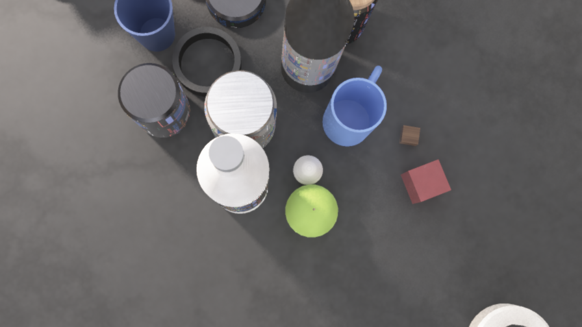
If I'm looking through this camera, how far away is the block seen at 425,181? 76.3 cm
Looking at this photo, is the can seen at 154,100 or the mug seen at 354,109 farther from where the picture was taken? The mug
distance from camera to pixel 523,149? 82.0 cm
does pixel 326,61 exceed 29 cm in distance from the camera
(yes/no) Yes
